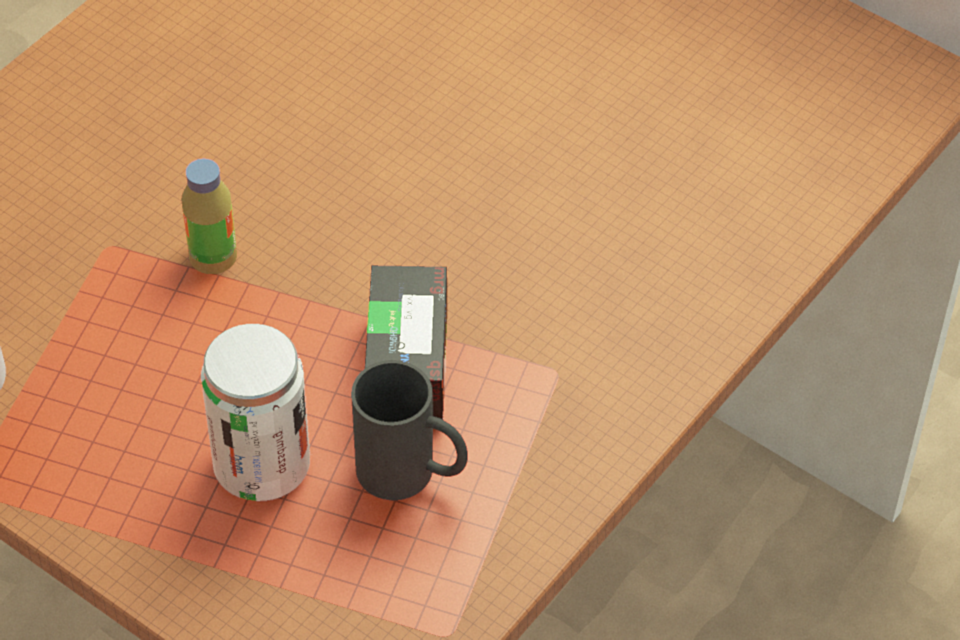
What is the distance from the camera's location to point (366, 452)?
6.658 feet

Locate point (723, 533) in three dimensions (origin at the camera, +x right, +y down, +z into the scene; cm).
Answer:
(30.3, 26.6, 299.9)

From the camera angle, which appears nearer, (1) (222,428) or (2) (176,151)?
(1) (222,428)

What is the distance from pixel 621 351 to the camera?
7.133ft

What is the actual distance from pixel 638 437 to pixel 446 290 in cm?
21.3

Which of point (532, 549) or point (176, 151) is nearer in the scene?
point (532, 549)

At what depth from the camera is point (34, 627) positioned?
9.541 feet

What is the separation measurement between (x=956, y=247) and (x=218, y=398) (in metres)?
0.97

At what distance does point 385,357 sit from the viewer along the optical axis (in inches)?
81.80

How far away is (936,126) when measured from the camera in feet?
7.70

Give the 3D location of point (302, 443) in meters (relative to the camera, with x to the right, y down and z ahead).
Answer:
(-0.150, 0.105, 2.040)

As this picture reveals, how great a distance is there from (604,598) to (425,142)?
821mm

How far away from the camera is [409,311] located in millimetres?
2109

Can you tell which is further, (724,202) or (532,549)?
(724,202)

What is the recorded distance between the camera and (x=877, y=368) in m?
2.82

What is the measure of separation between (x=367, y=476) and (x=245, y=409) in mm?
146

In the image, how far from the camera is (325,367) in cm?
216.0

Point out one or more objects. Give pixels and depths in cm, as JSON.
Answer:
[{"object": "mug", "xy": [401, 445], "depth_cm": 200.9}, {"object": "jar", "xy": [256, 412], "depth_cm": 196.6}]
